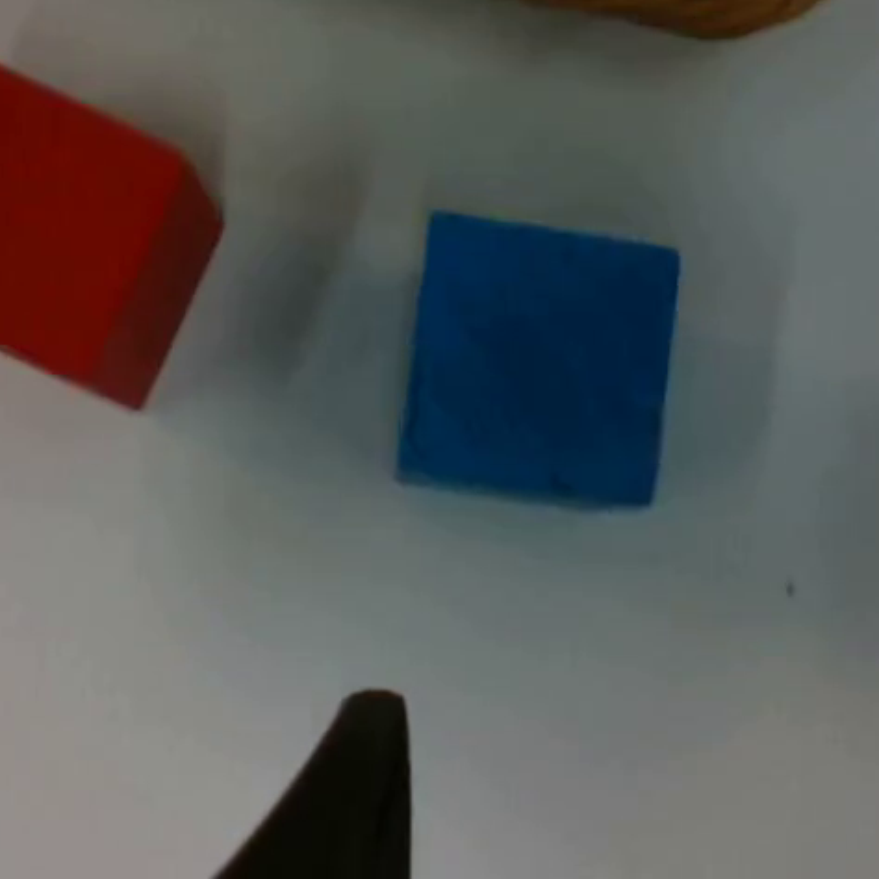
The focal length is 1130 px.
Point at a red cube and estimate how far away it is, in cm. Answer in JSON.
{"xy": [34, 221], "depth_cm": 21.3}
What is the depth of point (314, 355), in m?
0.262
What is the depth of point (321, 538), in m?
0.259
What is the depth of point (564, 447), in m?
0.213
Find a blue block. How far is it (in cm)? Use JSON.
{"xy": [544, 331], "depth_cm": 21.5}
